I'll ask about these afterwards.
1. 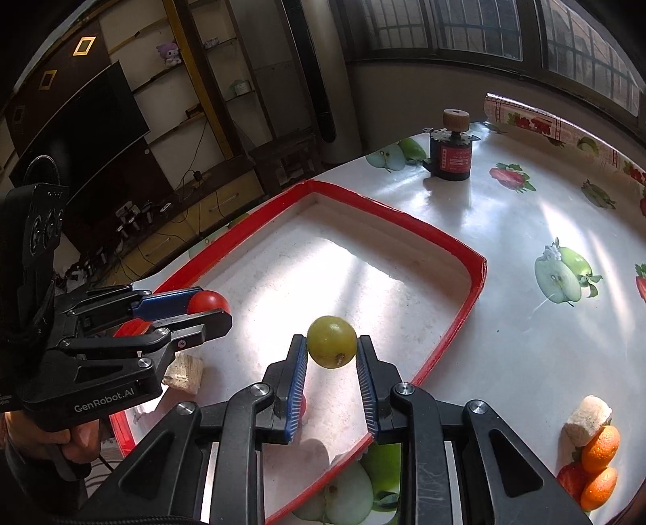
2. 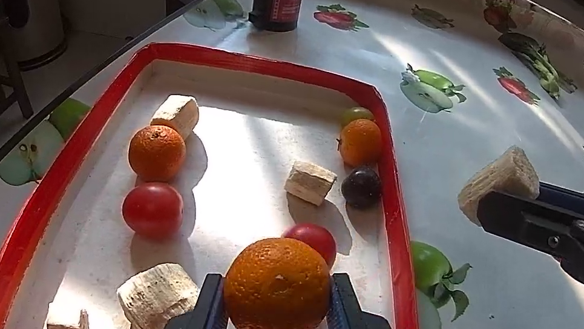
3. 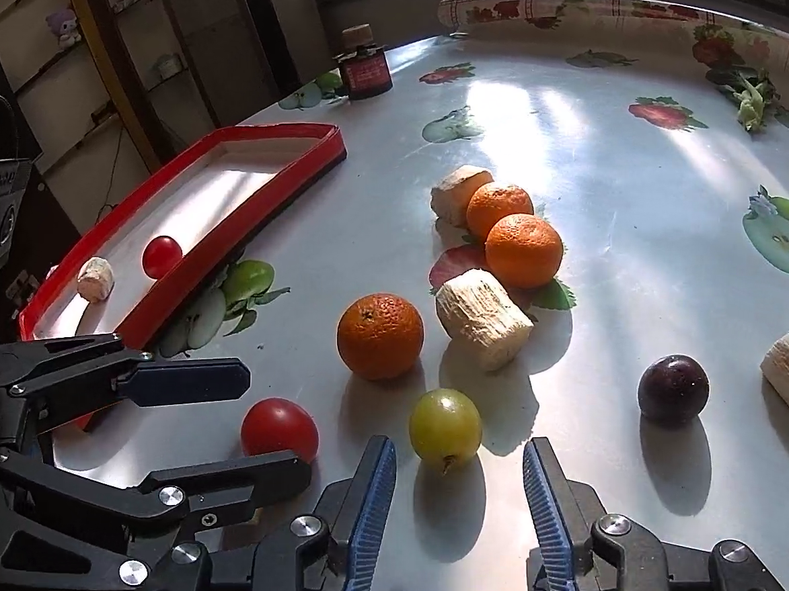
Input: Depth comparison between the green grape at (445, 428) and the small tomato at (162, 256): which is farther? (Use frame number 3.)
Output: In terms of distance to the camera, between the green grape at (445, 428) and the small tomato at (162, 256) the larger belongs to the small tomato.
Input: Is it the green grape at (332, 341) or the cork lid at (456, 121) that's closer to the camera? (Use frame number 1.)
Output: The nearer to the camera, of the green grape at (332, 341) and the cork lid at (456, 121), is the green grape.
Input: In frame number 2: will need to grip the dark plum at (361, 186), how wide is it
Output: In reality, the dark plum at (361, 186) is 0.027 m wide.
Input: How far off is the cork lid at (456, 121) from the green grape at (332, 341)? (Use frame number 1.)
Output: distance from the green grape at (332, 341) to the cork lid at (456, 121) is roughly 0.277 m
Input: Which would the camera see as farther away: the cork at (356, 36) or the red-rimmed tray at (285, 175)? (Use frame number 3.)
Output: In terms of distance to the camera, between the cork at (356, 36) and the red-rimmed tray at (285, 175) the larger belongs to the cork.
